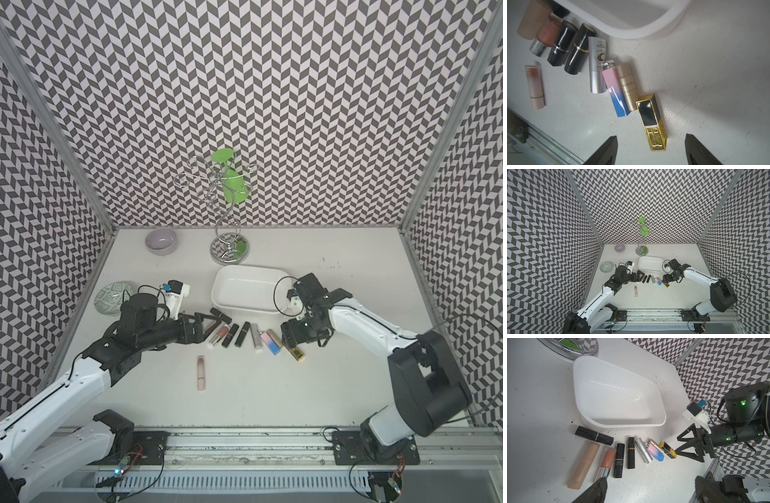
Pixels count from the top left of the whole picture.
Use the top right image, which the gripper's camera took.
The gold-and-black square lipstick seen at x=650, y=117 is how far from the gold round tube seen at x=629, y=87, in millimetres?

50

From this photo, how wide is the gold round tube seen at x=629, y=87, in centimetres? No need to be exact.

2

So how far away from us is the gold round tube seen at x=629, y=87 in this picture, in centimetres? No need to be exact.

13

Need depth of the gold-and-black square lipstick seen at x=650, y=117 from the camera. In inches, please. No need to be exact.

5

